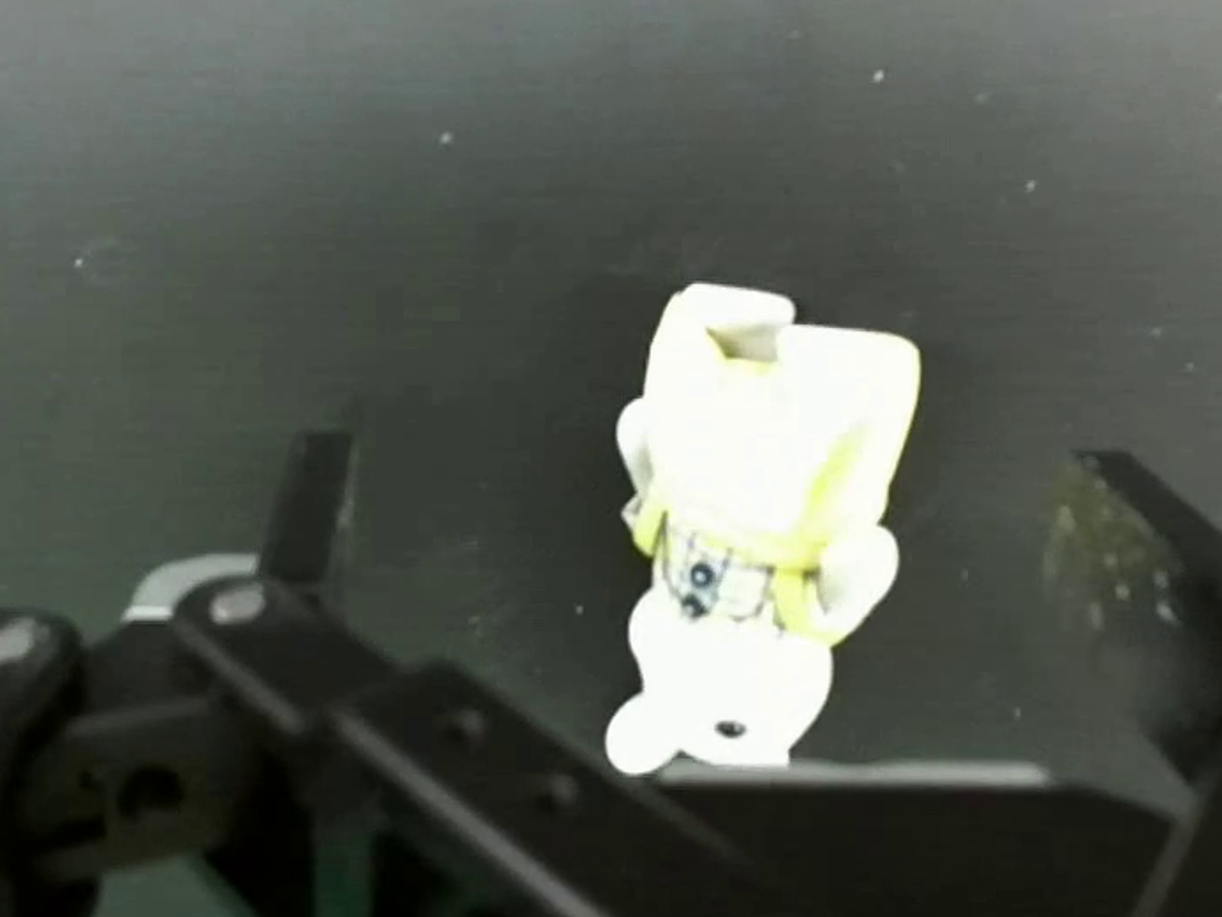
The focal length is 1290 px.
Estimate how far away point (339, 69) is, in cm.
20.1
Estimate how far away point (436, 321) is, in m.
0.216
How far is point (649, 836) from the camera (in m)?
0.079
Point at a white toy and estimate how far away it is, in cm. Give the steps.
Location: (769, 461)
Endpoints: (623, 522), (897, 556)
Size in the image = √((897 - 623)² + (556 - 522)²) = 276 px
True size ≈ 4.3 cm
Distance = focal length × true size / size in the image = 1290 × 4.3 / 276 = 20.1 cm
